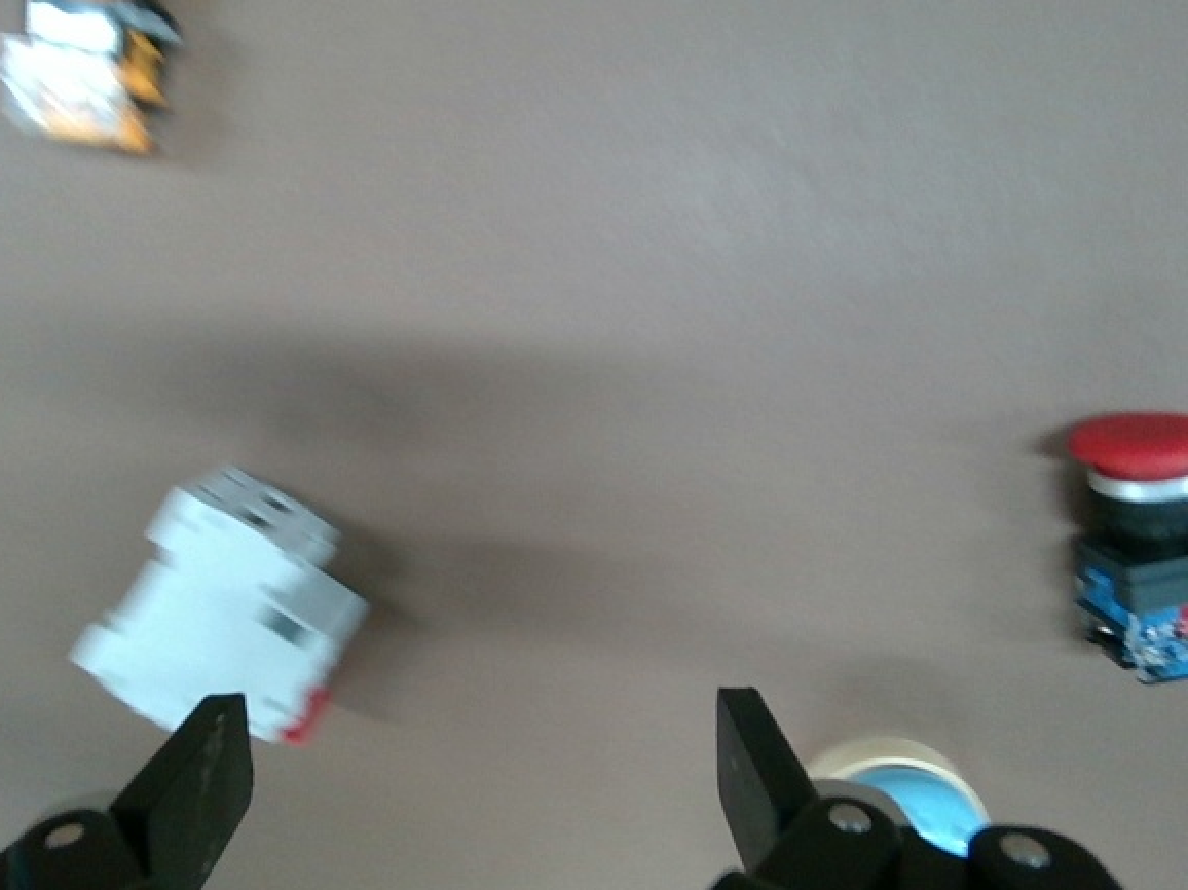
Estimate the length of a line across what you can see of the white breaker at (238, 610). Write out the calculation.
Physical span ≈ 8.4 cm
Edge pixels: (165, 728), (304, 504)
Apparent span = √((304 - 165)² + (728 - 504)²) = 264 px
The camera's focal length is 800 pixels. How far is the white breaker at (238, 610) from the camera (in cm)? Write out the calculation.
Distance from the camera = focal length · physical span / apparent span = 800 · 8.4 / 264 = 25.5 cm
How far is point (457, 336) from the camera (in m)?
0.266
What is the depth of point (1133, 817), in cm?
28.1
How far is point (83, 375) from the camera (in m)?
0.277
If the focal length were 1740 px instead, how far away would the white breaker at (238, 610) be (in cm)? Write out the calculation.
Distance from the camera = focal length · physical span / apparent span = 1740 · 8.4 / 264 = 55.4 cm
